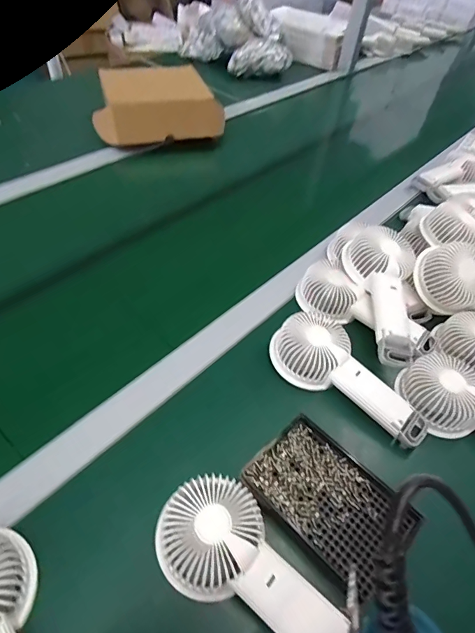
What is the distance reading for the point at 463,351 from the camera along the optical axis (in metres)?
0.449

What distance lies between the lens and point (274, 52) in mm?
979

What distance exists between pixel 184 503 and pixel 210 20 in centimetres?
113.7

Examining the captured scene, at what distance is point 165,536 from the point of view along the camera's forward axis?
302 millimetres

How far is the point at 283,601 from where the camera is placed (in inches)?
11.07

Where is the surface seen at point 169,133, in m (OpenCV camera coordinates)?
(-0.130, -0.350, 0.746)

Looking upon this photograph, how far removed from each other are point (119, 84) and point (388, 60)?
3.054ft

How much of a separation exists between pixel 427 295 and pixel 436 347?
0.217 ft

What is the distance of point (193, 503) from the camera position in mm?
313

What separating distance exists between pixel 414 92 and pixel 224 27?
1.043 meters

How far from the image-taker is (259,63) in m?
0.995

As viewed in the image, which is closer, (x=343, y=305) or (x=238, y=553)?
(x=238, y=553)

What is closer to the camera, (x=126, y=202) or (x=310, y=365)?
(x=310, y=365)

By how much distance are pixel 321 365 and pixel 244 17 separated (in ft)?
3.393

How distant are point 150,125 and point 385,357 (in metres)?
0.603

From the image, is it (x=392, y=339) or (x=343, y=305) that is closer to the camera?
(x=392, y=339)

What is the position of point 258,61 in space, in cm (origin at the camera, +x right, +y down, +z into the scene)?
(5.4, -64.9, 99.4)

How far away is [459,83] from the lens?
1.606 m

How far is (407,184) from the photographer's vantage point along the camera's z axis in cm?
72.2

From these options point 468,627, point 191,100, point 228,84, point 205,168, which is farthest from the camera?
point 228,84

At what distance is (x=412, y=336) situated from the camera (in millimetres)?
454

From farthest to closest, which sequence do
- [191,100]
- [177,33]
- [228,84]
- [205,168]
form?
[177,33], [228,84], [205,168], [191,100]

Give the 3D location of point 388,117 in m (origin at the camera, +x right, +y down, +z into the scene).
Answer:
(0.694, -0.920, 1.797)
